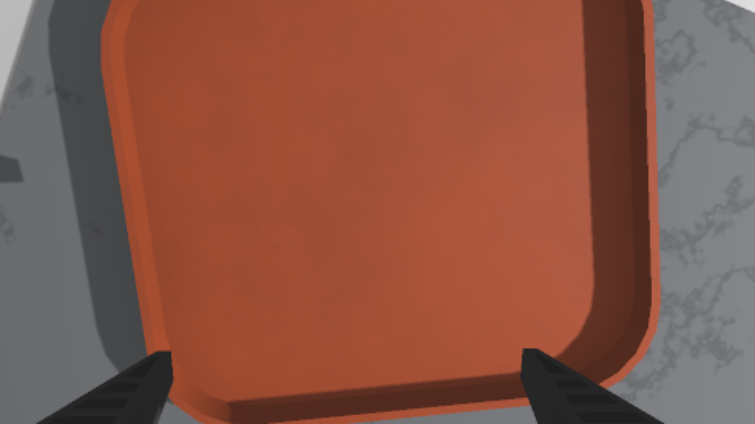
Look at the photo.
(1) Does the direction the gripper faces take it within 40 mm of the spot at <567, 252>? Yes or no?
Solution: No
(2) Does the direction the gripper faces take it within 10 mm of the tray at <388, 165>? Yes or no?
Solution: No
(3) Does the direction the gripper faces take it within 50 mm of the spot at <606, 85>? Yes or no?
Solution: No
